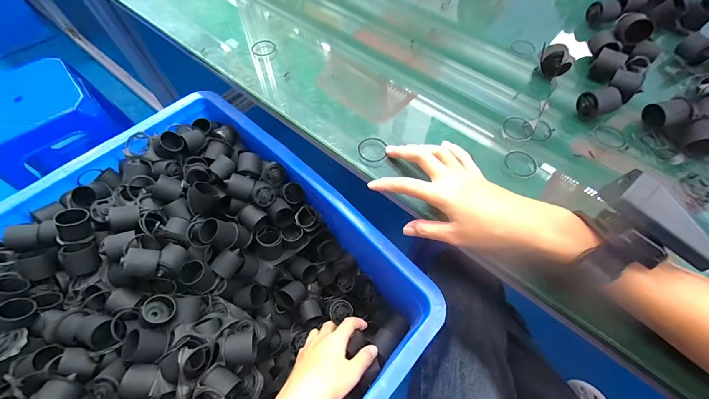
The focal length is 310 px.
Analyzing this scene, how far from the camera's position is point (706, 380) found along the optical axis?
0.762 feet

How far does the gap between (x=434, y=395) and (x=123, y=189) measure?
1.528ft

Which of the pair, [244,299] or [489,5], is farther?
[489,5]

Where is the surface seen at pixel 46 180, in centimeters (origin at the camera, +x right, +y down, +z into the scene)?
(-40.9, -2.5, 40.7)

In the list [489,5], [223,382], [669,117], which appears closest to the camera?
[223,382]

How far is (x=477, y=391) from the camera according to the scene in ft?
1.15

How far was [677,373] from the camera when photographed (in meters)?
0.24

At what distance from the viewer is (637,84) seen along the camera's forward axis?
0.36 meters

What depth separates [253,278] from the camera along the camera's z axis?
1.376 ft

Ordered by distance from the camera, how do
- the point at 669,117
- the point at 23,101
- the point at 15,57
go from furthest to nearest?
the point at 15,57 > the point at 23,101 > the point at 669,117

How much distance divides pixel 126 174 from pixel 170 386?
10.88 inches

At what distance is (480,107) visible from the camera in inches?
29.51

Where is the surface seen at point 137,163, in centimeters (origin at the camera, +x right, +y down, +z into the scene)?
(-30.0, -5.0, 42.2)

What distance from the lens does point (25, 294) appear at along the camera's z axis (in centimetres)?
35.0

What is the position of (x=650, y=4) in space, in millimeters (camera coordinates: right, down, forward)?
(456, -300, 472)

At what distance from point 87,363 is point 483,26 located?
1.54 m

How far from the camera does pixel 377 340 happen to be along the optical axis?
40.4cm

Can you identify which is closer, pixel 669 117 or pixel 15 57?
pixel 669 117

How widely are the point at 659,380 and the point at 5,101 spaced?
133.1 centimetres

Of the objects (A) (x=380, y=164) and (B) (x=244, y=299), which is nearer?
(A) (x=380, y=164)

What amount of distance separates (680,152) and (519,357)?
340mm

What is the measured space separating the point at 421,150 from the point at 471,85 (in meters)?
0.63

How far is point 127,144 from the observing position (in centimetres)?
43.4
